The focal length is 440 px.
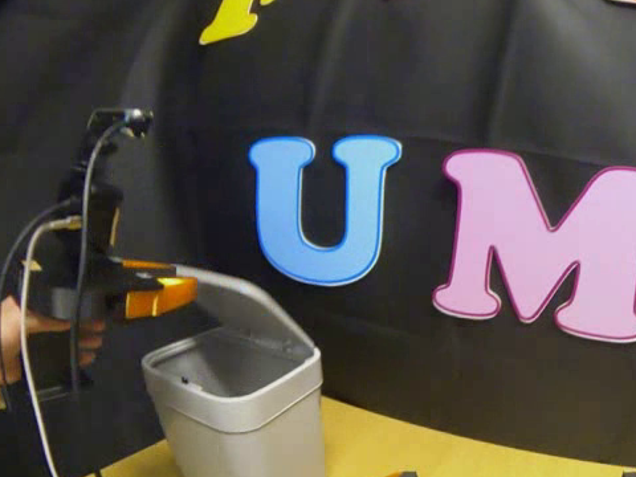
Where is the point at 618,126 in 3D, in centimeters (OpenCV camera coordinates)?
(42.7, -21.6, 51.0)

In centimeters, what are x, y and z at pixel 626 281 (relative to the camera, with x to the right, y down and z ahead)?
(45.3, 6.6, 50.8)

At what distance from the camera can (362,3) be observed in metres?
0.752

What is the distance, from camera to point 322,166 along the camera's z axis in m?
0.825

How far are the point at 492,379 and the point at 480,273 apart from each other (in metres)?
0.231

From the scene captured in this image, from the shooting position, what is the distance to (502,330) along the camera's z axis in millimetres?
647

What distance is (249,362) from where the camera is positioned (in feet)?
2.247

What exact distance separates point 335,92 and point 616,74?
50.5 cm

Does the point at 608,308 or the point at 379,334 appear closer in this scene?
the point at 608,308

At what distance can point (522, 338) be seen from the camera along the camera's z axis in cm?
62.6

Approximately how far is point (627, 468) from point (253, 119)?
1.137m

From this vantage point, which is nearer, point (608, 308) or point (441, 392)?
point (608, 308)

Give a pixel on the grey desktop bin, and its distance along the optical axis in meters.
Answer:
(240, 431), 0.470 meters

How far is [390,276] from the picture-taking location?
2.526 feet

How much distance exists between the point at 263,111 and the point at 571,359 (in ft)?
2.746

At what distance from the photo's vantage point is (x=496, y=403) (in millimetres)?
683

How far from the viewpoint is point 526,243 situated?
600mm

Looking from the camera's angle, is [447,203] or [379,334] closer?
[447,203]
